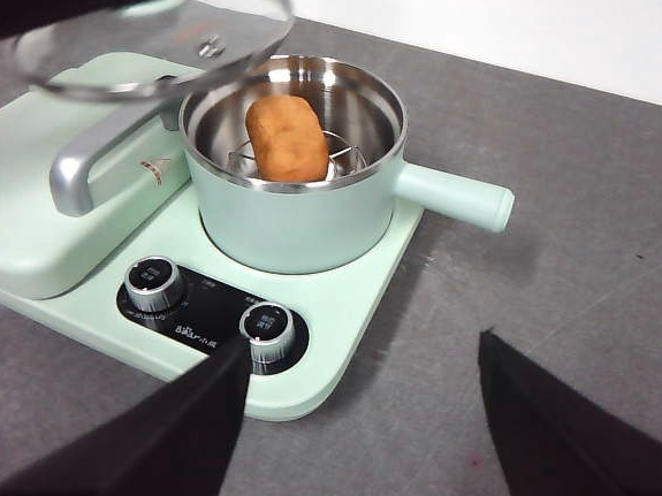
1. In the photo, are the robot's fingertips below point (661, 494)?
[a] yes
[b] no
[b]
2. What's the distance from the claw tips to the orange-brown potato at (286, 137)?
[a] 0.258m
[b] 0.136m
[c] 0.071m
[a]
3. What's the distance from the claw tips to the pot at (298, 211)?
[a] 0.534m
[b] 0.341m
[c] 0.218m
[c]
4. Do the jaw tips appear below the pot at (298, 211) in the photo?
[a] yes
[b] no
[a]
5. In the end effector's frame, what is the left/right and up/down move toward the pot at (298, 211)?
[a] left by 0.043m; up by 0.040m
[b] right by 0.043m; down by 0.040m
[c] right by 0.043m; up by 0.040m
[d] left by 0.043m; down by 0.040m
[d]
